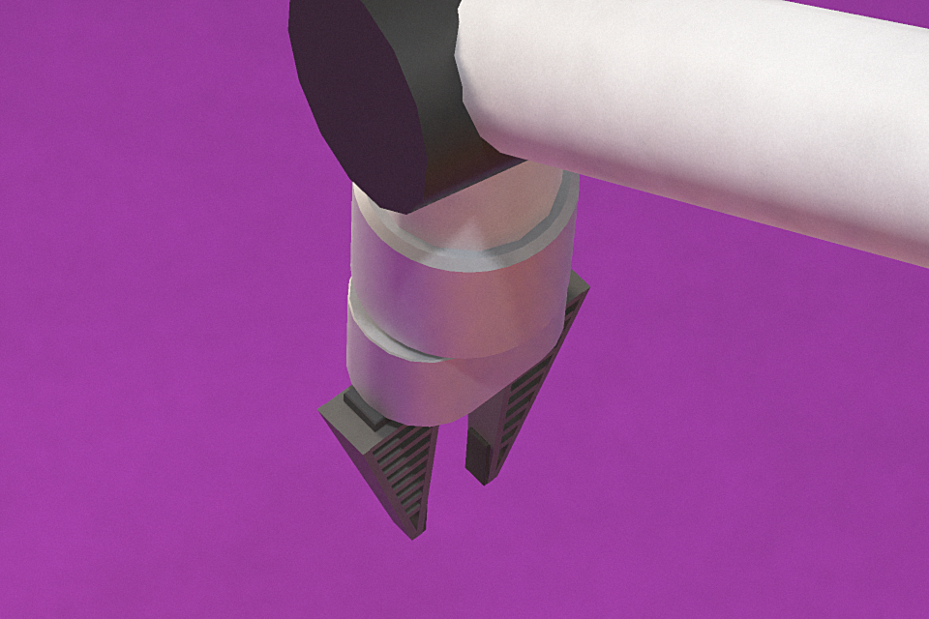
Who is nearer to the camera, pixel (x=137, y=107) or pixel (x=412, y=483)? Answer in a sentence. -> Of pixel (x=137, y=107) and pixel (x=412, y=483), the one in front from the camera's view is pixel (x=412, y=483).
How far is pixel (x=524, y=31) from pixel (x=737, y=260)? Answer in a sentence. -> The distance from pixel (x=524, y=31) to pixel (x=737, y=260) is 1.57 meters.
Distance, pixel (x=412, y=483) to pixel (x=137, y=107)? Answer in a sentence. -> The real-world distance between pixel (x=412, y=483) and pixel (x=137, y=107) is approximately 1.50 meters.
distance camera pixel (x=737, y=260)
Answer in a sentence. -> Seen from the camera, pixel (x=737, y=260) lies at a depth of 2.74 meters.
